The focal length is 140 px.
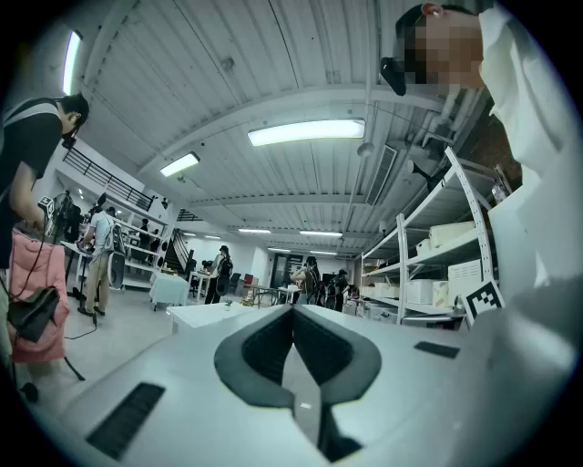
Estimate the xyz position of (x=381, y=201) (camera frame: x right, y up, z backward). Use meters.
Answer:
(1.624, 0.614, -2.155)

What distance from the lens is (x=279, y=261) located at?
5.809 m

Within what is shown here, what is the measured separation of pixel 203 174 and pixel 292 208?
2312 millimetres

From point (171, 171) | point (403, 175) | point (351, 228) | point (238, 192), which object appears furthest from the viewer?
point (351, 228)

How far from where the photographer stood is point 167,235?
3.221 meters

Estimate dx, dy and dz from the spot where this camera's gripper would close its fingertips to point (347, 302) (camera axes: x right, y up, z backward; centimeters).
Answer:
(163.6, -186.4, -343.8)

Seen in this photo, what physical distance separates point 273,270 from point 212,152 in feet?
15.884

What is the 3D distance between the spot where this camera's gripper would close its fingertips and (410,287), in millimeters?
1701

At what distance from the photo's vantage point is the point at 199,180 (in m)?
2.840

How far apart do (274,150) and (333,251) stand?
433.6 cm

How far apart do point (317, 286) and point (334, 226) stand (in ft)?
8.417

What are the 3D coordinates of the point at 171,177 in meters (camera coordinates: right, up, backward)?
(-3.076, 1.513, -2.762)

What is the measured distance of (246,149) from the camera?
75.85 inches

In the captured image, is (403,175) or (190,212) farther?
(190,212)

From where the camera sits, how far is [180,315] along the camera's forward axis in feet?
2.162

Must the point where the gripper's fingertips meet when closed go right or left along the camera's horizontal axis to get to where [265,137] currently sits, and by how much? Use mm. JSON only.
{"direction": "left", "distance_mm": 277}

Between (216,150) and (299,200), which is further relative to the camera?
(299,200)

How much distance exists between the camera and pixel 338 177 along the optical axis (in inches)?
87.70

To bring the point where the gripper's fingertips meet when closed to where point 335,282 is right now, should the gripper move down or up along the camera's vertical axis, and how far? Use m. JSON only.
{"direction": "down", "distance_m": 1.182}

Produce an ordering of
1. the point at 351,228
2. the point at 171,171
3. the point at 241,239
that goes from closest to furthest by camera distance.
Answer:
the point at 171,171 → the point at 351,228 → the point at 241,239

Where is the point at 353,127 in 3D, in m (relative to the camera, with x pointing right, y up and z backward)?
(0.599, 1.018, -1.027)

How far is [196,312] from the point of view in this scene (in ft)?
2.607

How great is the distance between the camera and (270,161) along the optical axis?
2139mm

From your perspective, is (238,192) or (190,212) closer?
(238,192)

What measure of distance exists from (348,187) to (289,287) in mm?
3818

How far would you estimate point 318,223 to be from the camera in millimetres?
4200

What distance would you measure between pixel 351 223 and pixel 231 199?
3454mm
